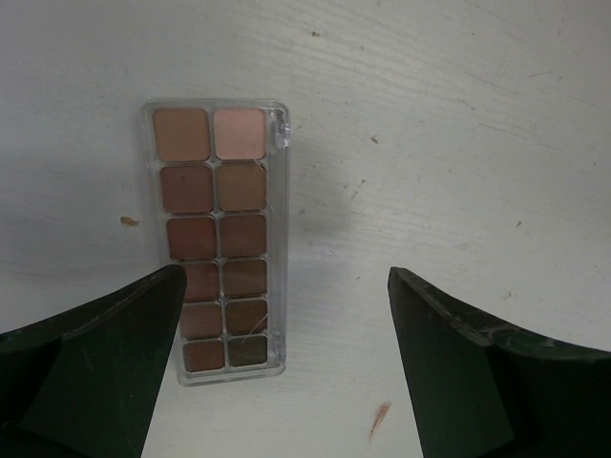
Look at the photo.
the nude palette located at x=215, y=243 distance from lens:
15.9cm
the spot at x=126, y=330 compared to the spot at x=470, y=199, nearer:
the spot at x=126, y=330
est. distance the spot at x=164, y=44 to the nude palette located at x=215, y=243:
7.7cm
sensor-to-spot at x=105, y=335 distance:
9.1cm
the spot at x=462, y=442 depth from viewpoint:
8.3cm
